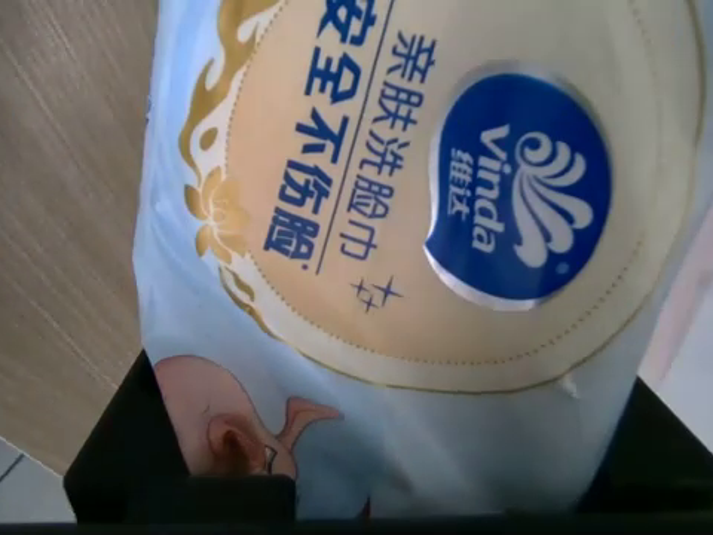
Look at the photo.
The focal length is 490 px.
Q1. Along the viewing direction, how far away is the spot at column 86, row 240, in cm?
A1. 27.0 cm.

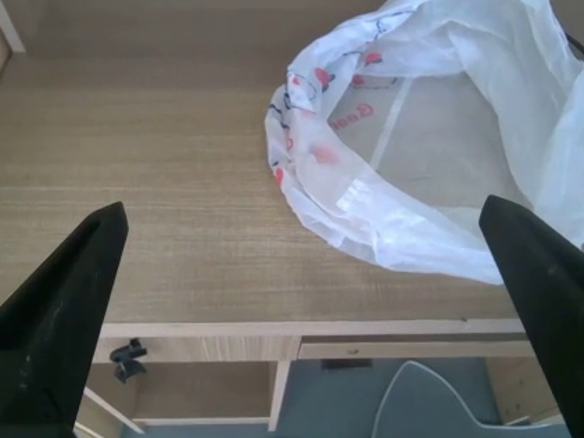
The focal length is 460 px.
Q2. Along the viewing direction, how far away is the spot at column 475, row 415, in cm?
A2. 98.3 cm.

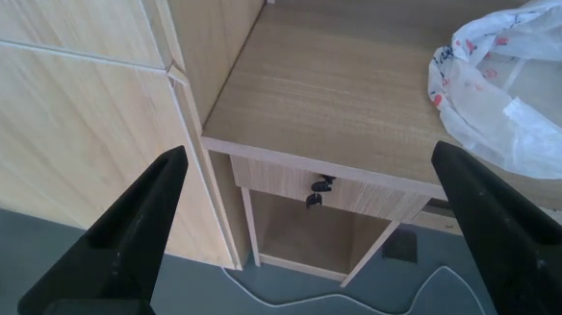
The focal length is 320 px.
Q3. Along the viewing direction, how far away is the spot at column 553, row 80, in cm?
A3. 47.8 cm.

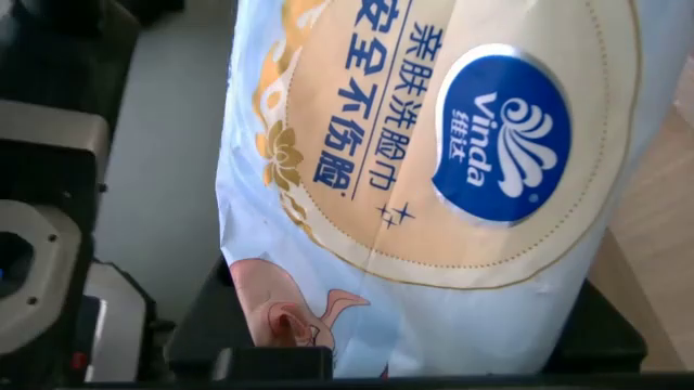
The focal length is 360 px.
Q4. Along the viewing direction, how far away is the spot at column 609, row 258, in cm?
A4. 45.9 cm.

